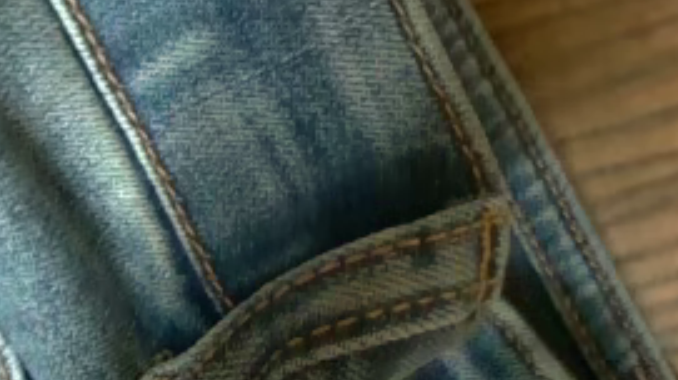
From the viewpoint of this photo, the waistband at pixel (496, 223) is 124mm away.
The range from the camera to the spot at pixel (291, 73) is 117mm.
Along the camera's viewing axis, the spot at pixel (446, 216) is 122mm out.
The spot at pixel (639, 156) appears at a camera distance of 123mm.
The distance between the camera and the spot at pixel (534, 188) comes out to 123mm.
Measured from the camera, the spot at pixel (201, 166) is 117mm away.
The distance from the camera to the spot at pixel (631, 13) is 116mm.
